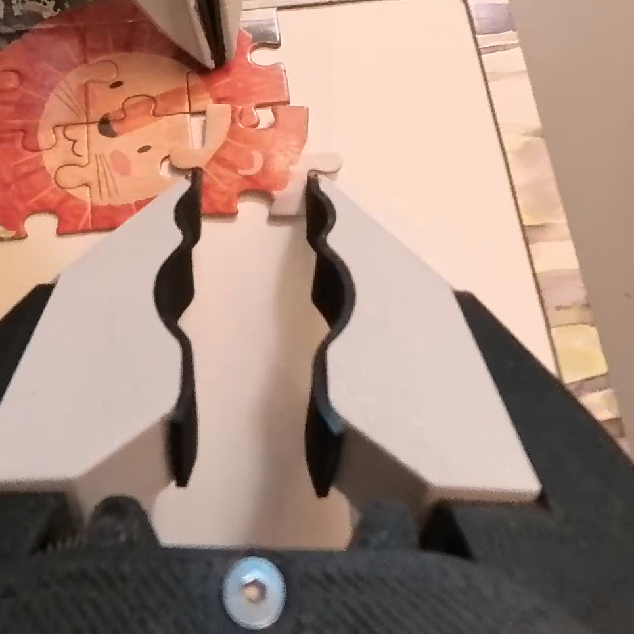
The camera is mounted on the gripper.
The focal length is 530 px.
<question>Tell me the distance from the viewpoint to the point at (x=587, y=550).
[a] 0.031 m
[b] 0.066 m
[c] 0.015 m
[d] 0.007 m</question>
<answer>b</answer>
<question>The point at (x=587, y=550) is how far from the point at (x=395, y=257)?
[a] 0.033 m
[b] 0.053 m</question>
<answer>b</answer>
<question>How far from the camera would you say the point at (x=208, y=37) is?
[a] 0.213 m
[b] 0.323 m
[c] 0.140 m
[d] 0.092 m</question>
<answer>c</answer>
